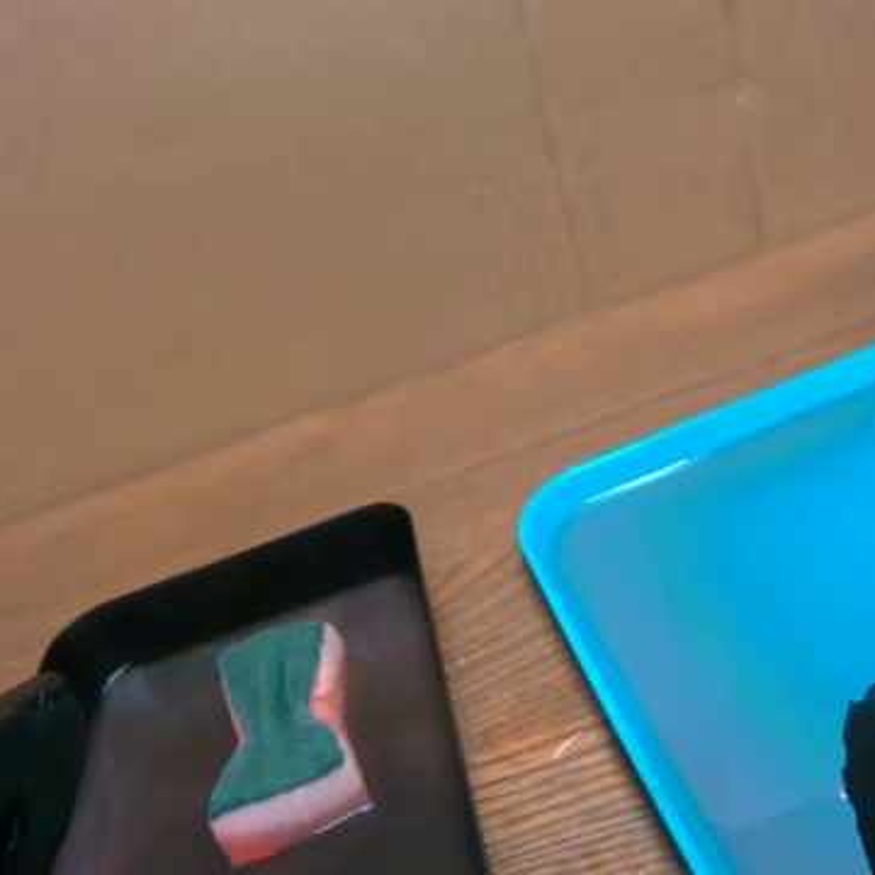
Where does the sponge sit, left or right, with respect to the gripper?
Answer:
Left.
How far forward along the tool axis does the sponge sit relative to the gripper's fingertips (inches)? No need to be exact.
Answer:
5in.
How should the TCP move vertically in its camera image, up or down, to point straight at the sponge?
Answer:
Down.
